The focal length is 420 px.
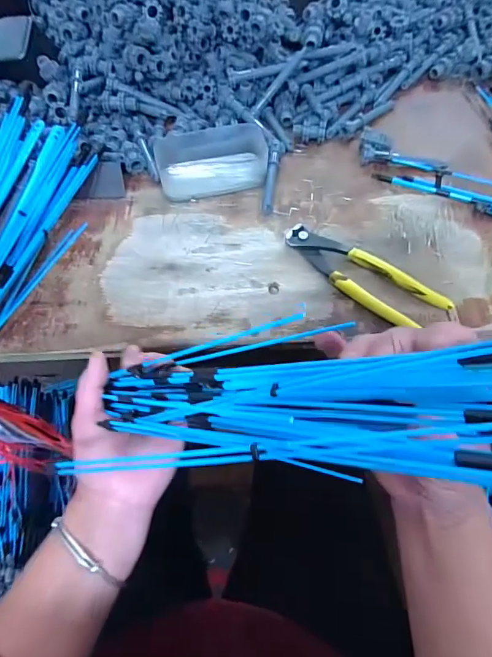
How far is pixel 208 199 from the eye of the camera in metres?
0.460

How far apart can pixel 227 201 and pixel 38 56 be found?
27.8cm

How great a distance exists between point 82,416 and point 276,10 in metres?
0.524

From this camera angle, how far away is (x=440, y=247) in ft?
1.392

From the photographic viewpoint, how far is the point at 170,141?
480mm

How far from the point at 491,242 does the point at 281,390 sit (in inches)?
13.25

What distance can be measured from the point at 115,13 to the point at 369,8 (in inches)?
12.45

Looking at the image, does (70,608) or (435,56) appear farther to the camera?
(435,56)

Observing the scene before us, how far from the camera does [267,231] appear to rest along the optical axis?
17.14 inches

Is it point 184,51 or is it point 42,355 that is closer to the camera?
point 42,355

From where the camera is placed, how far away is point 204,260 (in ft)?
1.383

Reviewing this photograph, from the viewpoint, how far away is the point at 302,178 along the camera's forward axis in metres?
0.475

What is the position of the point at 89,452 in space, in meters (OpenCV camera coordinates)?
(-0.109, 0.086, 0.289)

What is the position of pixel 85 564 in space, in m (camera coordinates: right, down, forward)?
(-0.102, 0.150, 0.265)

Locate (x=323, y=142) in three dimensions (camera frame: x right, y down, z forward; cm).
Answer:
(9.3, -22.4, 50.1)

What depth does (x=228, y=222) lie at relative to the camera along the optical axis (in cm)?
44.5

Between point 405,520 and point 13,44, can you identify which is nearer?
point 405,520

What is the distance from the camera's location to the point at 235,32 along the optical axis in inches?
19.80

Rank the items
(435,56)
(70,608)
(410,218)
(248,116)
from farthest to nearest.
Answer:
1. (435,56)
2. (248,116)
3. (410,218)
4. (70,608)

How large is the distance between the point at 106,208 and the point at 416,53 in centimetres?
44.6

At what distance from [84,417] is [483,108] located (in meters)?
0.581

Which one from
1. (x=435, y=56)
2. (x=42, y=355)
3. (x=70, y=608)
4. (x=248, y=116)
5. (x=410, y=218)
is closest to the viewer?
(x=70, y=608)

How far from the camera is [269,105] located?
512mm
